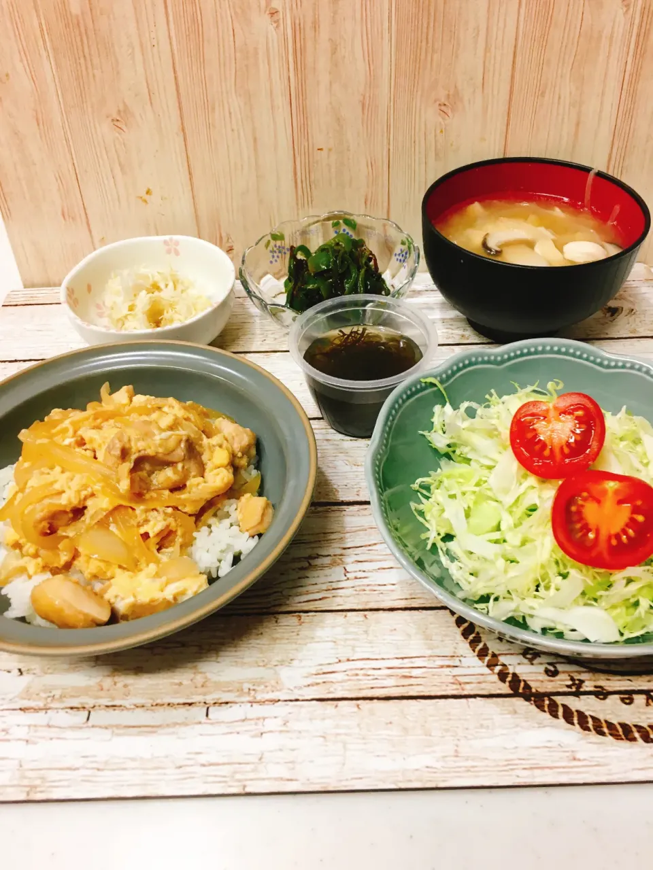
line length the spot at (275, 696) to the cooked chicken piece at (69, 603):
91 mm
depth of the clear plastic cup:
433 mm
the glass floral dish depth estimate:
557 mm
3D distance between the small white bowl at (155, 258) and the clear plastic cup at (355, 393):
184 mm
